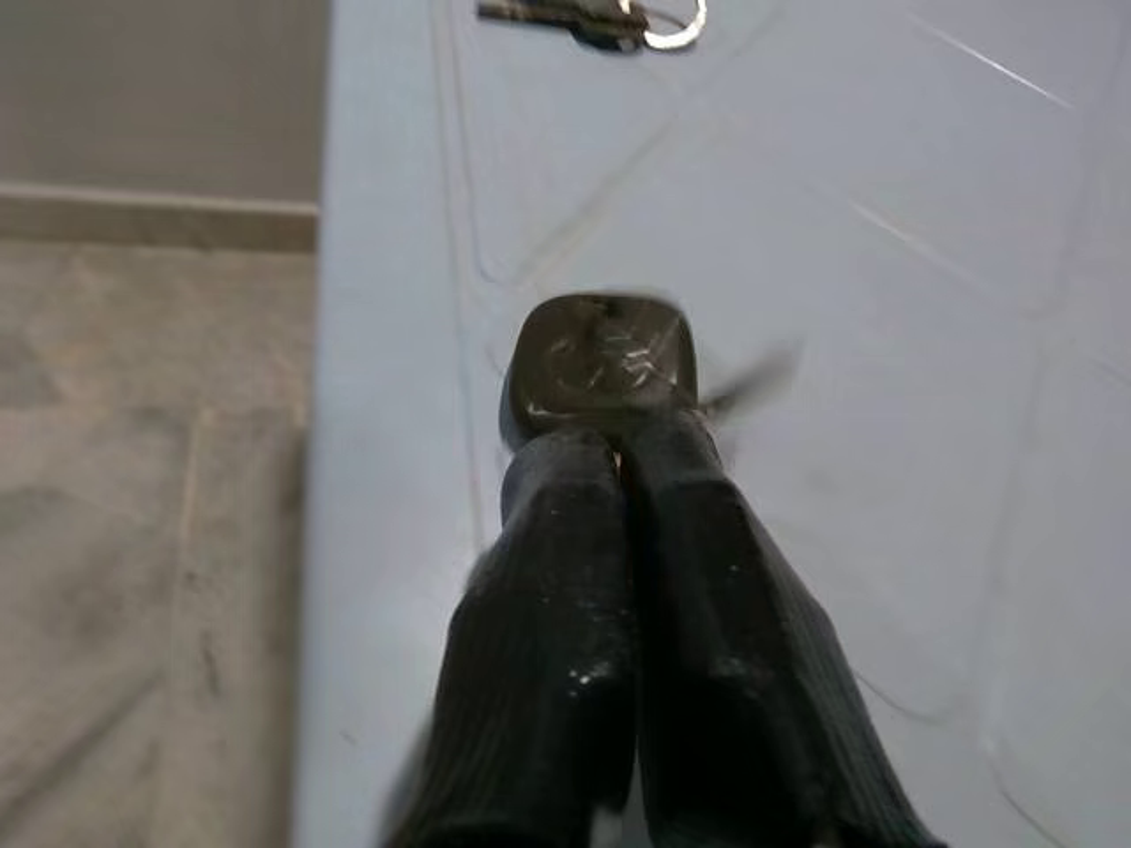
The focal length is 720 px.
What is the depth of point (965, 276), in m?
0.174
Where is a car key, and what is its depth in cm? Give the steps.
Position in the image: (603, 363)
Edge pixels: (507, 380), (691, 337)
Span in pixels = sqrt((691 - 507)^2 + (380 - 337)^2) = 189 px
Physical span ≈ 3.5 cm
Distance = focal length * physical span / span in pixels = 720 * 3.5 / 189 = 13.3 cm
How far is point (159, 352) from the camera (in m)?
0.926
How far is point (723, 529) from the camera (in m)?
0.069
